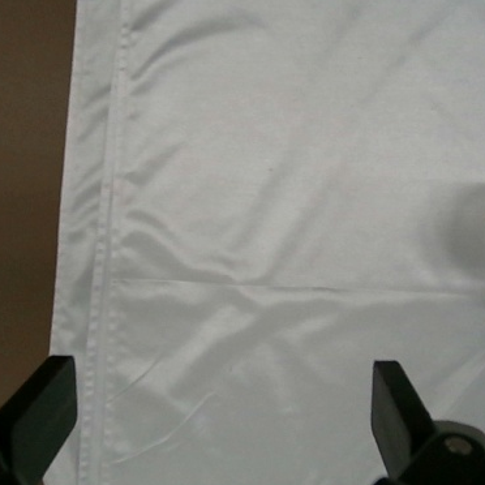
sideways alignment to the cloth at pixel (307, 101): Right: 6 centimetres.
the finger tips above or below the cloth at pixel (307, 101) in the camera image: Below.
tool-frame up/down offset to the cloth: Up: 12 centimetres.
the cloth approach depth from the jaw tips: 35 centimetres.
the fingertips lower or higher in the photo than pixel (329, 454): Higher.
